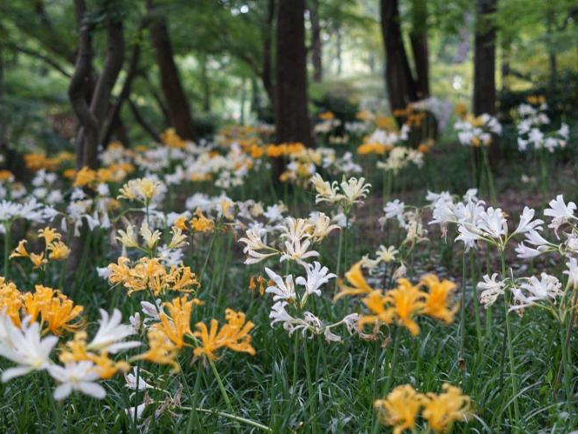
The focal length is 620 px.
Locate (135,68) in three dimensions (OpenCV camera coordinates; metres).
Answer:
(-2.19, -2.12, 8.94)

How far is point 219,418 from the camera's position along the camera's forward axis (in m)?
2.37

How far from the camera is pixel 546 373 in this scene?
263cm

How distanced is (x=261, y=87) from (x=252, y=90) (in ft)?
17.7

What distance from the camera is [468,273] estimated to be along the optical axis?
15.9 ft

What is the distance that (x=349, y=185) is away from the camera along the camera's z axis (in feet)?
7.84

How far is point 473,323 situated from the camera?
3.43 m

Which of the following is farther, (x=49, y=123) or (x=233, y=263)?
(x=49, y=123)

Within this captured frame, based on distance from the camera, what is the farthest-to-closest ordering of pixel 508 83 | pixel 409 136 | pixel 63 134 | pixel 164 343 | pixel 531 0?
pixel 63 134, pixel 508 83, pixel 409 136, pixel 531 0, pixel 164 343

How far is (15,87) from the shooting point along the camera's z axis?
41.4ft

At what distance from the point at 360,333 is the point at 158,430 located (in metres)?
0.96

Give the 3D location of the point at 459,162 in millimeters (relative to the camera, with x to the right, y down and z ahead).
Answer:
(2429, -781, 8843)

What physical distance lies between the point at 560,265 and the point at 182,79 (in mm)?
13970

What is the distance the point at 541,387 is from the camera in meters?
2.44

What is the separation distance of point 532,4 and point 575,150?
213 cm

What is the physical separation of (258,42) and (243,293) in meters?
7.62

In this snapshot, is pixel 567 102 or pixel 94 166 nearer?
pixel 94 166

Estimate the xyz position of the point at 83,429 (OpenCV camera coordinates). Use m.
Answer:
(-0.74, 0.77, 2.27)

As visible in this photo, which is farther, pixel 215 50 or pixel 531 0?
pixel 215 50

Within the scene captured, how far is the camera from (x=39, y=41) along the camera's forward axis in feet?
31.4

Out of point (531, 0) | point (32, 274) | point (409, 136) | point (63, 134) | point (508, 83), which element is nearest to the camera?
point (32, 274)

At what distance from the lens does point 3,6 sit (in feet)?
27.9

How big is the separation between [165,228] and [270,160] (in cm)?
411
